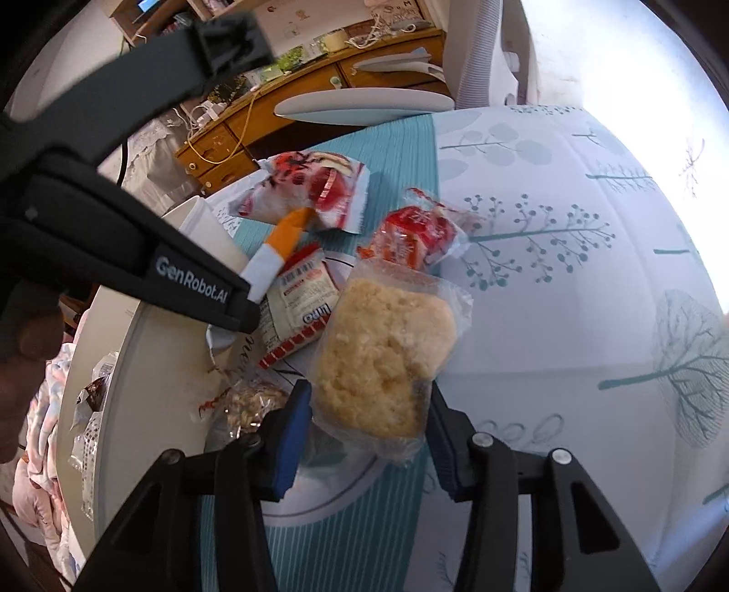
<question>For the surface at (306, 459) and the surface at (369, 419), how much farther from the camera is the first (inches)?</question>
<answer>1.6</answer>
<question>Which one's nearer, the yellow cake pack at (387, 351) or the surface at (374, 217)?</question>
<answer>yellow cake pack at (387, 351)</answer>
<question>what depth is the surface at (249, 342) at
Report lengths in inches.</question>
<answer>7.9</answer>
